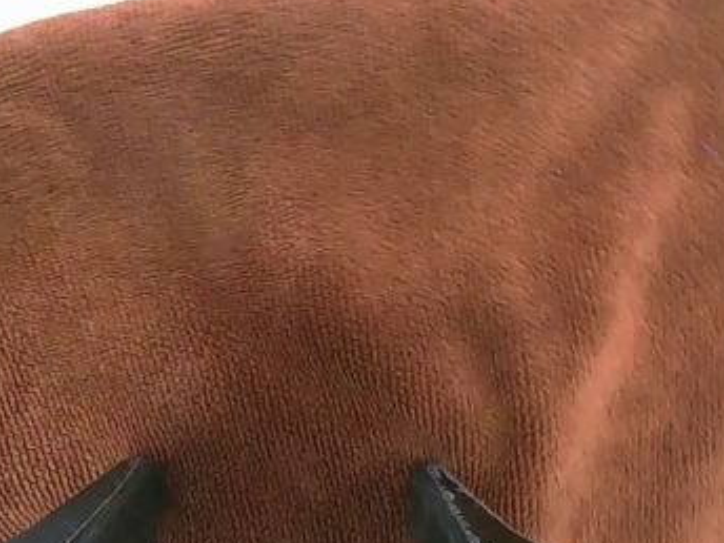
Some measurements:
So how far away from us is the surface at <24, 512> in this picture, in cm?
around 12.2 cm
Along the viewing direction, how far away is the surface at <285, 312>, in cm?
around 13.0 cm
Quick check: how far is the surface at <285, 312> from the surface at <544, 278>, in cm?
around 4.3 cm
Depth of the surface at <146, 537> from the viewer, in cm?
around 12.8 cm
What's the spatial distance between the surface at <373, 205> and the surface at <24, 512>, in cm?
around 7.3 cm
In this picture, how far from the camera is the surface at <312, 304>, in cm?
around 13.0 cm
